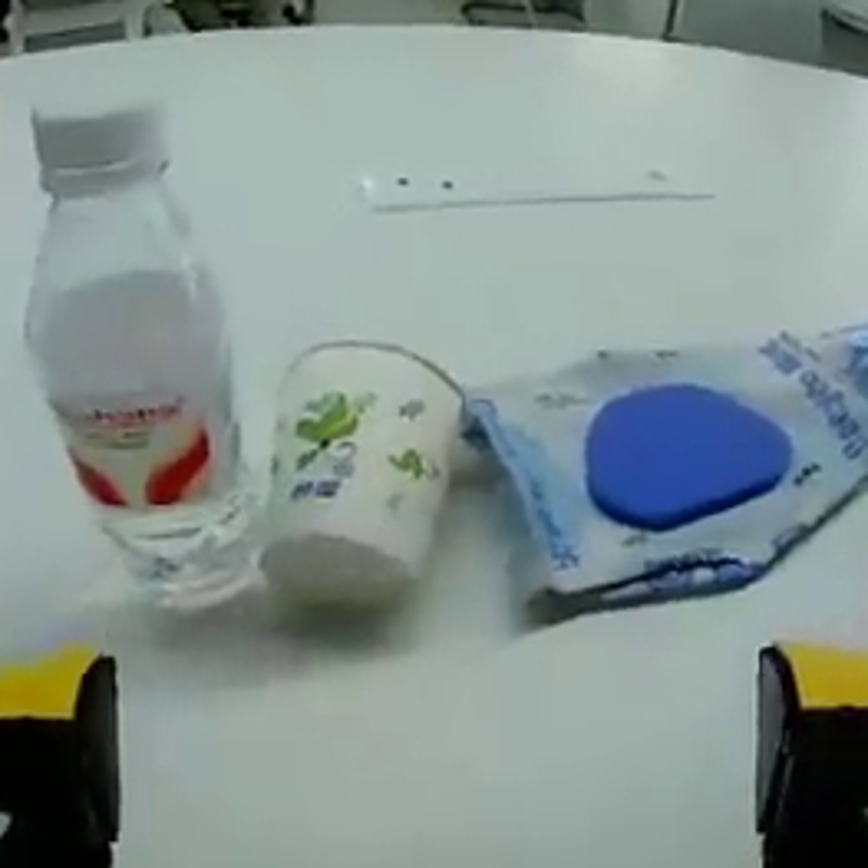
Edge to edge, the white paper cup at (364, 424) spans 6 cm.
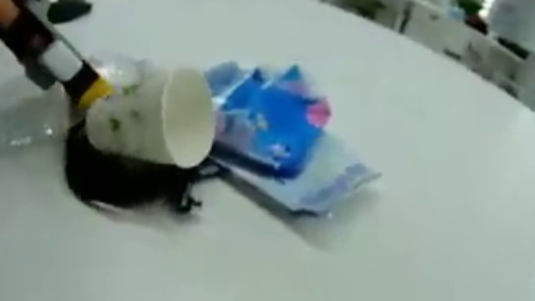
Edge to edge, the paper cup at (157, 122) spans 6 cm.
